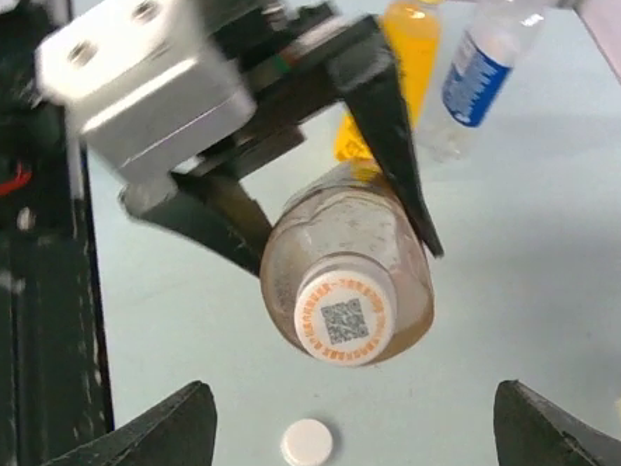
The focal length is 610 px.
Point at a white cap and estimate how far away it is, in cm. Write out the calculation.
Location: (344, 312)
Edges: (341, 364), (347, 254)
Span in pixels = sqrt((347 - 341)**2 + (364 - 254)**2) = 110 px
Physical span ~ 3.2 cm
Distance from the camera = focal length * physical span / span in pixels = 610 * 3.2 / 110 = 17.7 cm
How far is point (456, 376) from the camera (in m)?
0.548
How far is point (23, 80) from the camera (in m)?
0.440
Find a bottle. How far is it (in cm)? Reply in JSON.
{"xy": [344, 270], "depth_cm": 16.7}
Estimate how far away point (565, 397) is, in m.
0.567
